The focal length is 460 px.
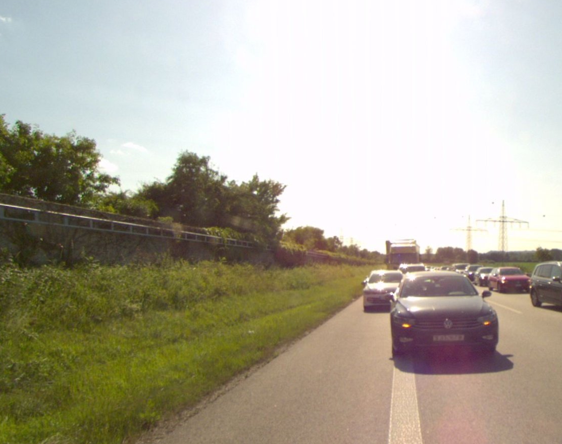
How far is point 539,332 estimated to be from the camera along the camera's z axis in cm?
977

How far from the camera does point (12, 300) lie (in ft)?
28.6

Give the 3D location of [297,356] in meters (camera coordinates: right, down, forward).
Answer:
(0.39, 2.62, 8.95)

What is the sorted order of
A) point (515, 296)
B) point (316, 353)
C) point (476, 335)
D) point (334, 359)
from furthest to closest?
1. point (515, 296)
2. point (316, 353)
3. point (334, 359)
4. point (476, 335)

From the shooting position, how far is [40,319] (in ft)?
30.2

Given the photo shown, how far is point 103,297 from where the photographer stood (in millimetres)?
11452

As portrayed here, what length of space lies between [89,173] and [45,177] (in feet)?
6.17

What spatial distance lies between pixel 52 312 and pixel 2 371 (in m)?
2.34

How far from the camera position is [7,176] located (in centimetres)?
1233

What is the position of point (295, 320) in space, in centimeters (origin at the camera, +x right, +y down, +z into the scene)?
(58, 303, 1427)

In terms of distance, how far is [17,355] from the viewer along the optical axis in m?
7.91

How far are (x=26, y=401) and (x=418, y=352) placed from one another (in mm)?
5180

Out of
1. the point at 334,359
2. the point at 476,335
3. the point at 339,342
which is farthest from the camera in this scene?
the point at 339,342

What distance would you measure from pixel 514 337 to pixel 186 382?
6854mm

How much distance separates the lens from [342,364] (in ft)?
25.7

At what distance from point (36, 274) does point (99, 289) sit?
1.15 metres

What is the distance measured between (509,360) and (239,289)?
1275cm

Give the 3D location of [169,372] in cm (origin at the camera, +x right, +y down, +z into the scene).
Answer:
(-171, 252, 817)

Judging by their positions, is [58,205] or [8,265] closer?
[8,265]

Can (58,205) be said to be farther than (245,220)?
No

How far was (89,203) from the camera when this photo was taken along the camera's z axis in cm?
1499

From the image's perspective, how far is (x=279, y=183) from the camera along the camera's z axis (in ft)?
100

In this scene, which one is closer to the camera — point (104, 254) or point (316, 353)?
point (316, 353)
